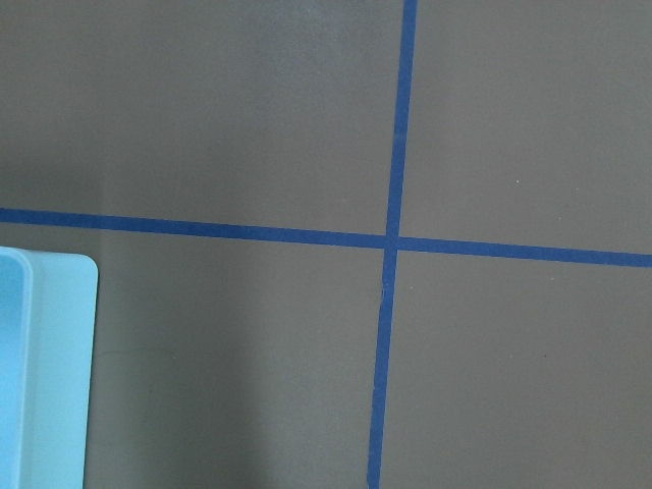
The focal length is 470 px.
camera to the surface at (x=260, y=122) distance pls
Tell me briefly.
0.356 meters, roughly.
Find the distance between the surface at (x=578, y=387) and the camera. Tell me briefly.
0.374 meters or so.
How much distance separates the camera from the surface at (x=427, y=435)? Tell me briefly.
Maybe 0.367 meters.
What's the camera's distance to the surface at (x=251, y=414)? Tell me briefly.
It's about 0.359 meters away.
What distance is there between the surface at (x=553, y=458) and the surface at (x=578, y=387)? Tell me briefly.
Roughly 0.060 meters in a straight line.
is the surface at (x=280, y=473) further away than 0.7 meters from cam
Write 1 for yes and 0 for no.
0
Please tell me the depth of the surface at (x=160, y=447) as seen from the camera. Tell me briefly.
It's about 0.355 meters away.
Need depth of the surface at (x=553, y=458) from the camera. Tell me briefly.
Looks like 0.373 meters.
